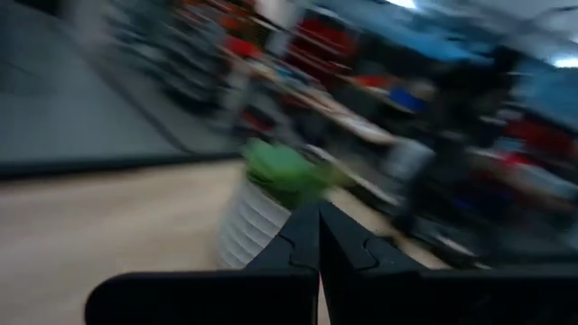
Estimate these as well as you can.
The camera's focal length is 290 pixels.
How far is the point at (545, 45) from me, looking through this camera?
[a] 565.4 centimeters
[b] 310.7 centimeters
[b] 310.7 centimeters
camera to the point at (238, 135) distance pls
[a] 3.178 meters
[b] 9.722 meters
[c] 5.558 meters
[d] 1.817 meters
[a] 3.178 meters
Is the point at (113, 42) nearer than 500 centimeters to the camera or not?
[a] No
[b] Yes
[b] Yes
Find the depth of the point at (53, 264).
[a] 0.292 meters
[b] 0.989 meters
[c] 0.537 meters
[a] 0.292 meters
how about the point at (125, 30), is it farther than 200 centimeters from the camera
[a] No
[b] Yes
[b] Yes
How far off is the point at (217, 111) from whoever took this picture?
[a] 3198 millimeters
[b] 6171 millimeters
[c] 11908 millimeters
[a] 3198 millimeters
